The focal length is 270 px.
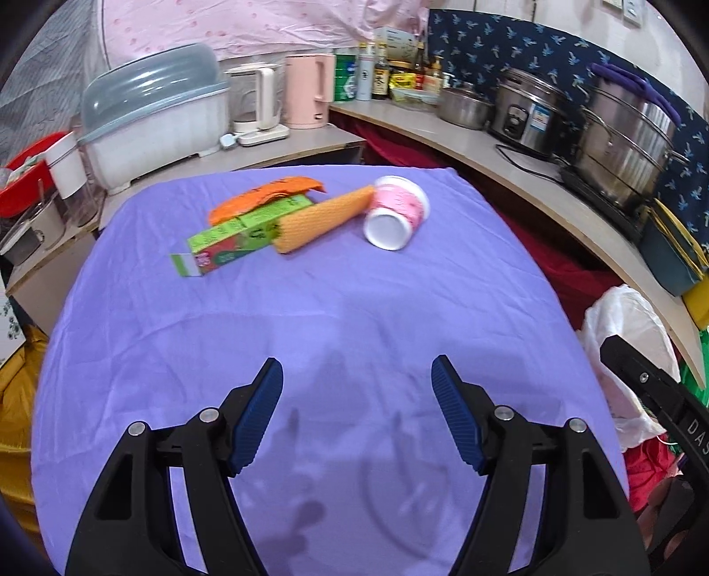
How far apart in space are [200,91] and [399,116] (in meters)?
0.559

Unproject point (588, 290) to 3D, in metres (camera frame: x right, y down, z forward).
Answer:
(0.500, 0.006, 0.428)

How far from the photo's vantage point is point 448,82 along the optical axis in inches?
34.63

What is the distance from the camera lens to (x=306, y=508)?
0.139m

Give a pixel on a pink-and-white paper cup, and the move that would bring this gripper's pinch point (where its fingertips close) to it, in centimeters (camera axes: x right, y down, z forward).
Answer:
(396,212), offset (4.6, -12.0, 16.7)

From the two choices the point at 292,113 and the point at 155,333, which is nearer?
the point at 155,333

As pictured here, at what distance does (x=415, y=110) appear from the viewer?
0.782 m

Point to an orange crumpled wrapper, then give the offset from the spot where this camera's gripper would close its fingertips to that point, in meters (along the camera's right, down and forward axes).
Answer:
(265, 195), offset (-0.102, -0.140, 0.155)

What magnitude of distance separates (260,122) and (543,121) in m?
0.798

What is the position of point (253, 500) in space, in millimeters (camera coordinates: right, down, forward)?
(-71, 147, 137)

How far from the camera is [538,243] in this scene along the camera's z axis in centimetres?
51.7

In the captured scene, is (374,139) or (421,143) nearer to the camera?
(421,143)

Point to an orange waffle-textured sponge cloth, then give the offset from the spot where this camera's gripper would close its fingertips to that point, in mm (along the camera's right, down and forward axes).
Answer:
[323,217], offset (-34, -109, 152)

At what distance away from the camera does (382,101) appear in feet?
2.821

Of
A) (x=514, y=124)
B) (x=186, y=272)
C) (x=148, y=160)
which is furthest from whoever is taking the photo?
(x=514, y=124)

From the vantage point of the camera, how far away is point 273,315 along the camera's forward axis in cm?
24.3

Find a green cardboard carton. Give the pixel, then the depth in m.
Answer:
[241, 236], 0.268 m

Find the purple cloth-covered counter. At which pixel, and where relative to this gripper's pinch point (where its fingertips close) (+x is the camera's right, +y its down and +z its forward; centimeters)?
(309, 319), offset (-4.1, -0.6, 11.4)

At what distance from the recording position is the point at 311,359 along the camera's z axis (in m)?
0.218

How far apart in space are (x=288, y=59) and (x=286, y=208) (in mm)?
633

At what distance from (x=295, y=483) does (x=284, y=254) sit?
0.230 meters

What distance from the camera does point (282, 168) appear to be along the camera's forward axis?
1.452 feet
